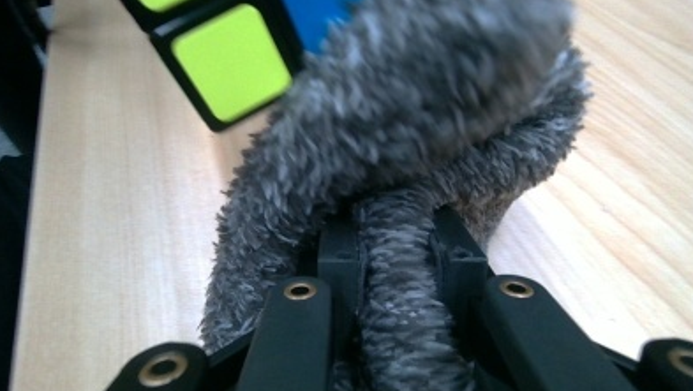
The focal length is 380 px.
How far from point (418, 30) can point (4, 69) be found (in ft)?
1.60

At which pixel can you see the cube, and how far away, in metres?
[230,60], 0.119 metres

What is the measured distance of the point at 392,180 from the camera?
84mm

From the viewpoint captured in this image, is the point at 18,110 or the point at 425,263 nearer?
the point at 425,263

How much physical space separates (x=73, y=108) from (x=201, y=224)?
11.0 cm

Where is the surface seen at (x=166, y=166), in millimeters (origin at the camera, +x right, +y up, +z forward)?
(-85, 14, 182)

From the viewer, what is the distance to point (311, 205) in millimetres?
83

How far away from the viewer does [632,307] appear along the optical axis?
14.0cm

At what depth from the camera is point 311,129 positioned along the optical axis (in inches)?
2.99

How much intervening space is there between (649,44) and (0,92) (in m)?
0.56

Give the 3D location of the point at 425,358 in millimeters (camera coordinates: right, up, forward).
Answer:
(14, -29, 68)

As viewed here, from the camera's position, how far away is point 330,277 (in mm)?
74

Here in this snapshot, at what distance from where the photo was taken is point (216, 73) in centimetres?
11.9

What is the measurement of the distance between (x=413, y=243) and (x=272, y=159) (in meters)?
0.04

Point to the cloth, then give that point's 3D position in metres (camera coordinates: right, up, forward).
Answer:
(418, 120), at (0.015, 0.015, 0.078)

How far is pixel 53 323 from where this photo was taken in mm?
142

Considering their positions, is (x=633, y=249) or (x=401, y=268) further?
(x=633, y=249)

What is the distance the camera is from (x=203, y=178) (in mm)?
178

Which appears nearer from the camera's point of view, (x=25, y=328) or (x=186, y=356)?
(x=186, y=356)
